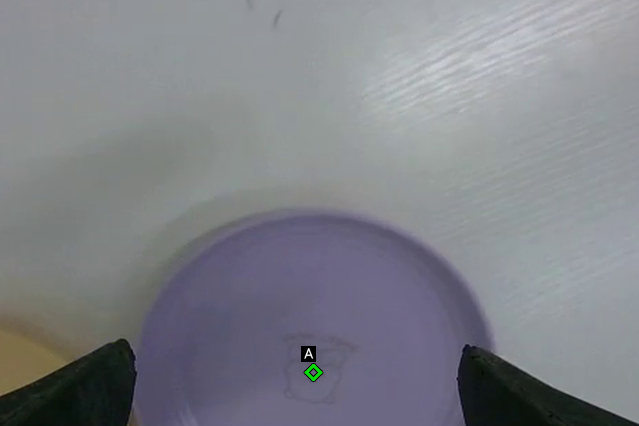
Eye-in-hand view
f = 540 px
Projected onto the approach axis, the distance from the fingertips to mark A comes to 8.3 cm.
